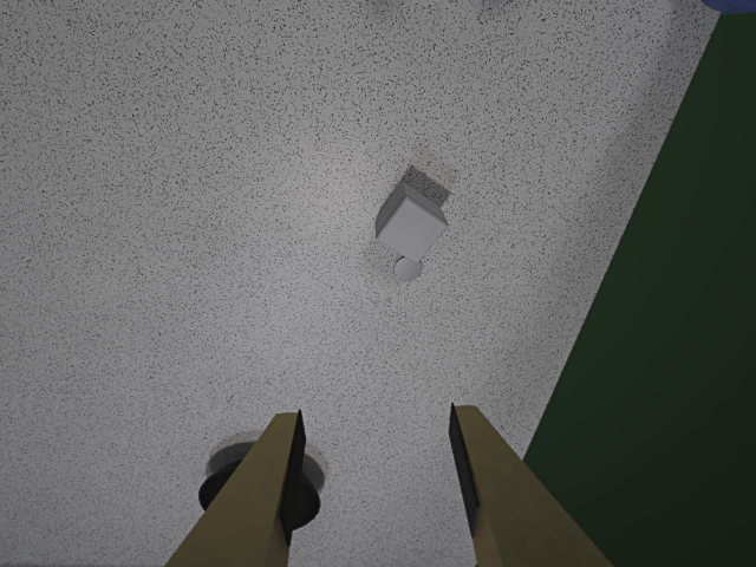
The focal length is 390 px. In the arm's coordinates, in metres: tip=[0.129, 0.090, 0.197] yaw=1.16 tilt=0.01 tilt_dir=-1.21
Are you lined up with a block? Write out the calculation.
Block: pixel (410, 223)
Spot straight below the gripper: (371, 177)
Offset right in the picture ≈ 0.026 m
Offset up in the picture ≈ -0.022 m
Picture right, in the arm's axes = (cos(yaw), sin(yaw)) = (cos(1.16), sin(1.16)) = (0.399, 0.917)
Picture up, in the arm's axes = (-sin(yaw), cos(yaw)) = (-0.917, 0.399)
Move = offset right × picture right + offset up × picture up = 0.026 × (0.399, 0.917) + (-0.022) × (-0.917, 0.399) = (0.031, 0.015) m
Target = tip + move = (0.129, 0.090) + (0.031, 0.015) = (0.160, 0.105) m
Distance to move = √(0.031² + 0.015²) = 0.034 m
Lined up (within 0.02 m)? 0.034 ≥ 0.02, so no
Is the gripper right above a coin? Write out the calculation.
Coin: pixel (406, 269)
Spot straight below the gripper: (371, 177)
Offset right in the picture ≈ 0.027 m
Offset up in the picture ≈ -0.078 m
Picture right, in the arm's axes = (cos(yaw), sin(yaw)) = (cos(1.16), sin(1.16)) = (0.399, 0.917)
Picture up, in the arm's axes = (-sin(yaw), cos(yaw)) = (-0.917, 0.399)
Move = offset right × picture right + offset up × picture up = 0.027 × (0.399, 0.917) + (-0.078) × (-0.917, 0.399) = (0.082, -0.006) m
Target = tip + move = (0.129, 0.090) + (0.082, -0.006) = (0.211, 0.084) m
Distance to move = √(0.082² + (-0.006)²) = 0.082 m
Lined up (within 0.02 m)? 0.082 ≥ 0.02, so no
